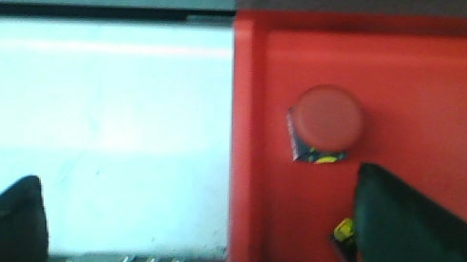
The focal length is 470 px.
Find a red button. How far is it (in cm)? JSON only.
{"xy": [327, 113], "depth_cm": 25.2}
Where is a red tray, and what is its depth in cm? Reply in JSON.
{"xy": [424, 75], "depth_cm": 32.7}
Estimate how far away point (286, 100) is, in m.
0.328
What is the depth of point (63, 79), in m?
0.348
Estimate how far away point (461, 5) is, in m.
0.264
